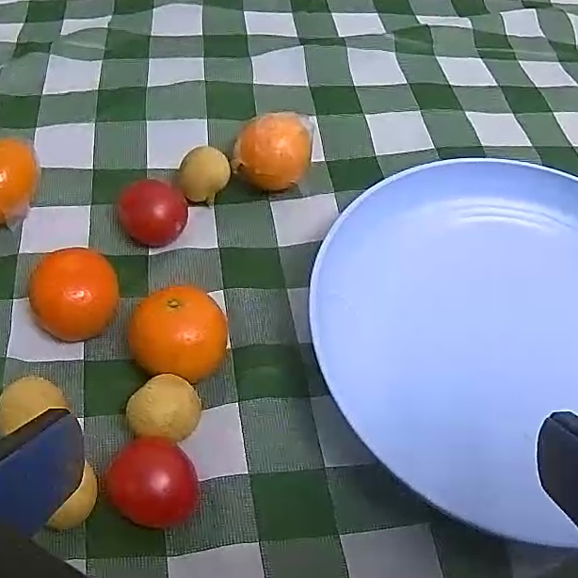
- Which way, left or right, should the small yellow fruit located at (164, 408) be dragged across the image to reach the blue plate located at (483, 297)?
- right
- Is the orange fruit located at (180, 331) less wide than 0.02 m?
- no
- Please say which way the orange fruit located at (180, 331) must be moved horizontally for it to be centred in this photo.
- right
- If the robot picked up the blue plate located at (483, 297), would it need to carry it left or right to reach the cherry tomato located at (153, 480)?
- left
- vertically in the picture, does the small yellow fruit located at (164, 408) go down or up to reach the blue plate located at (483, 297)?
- up
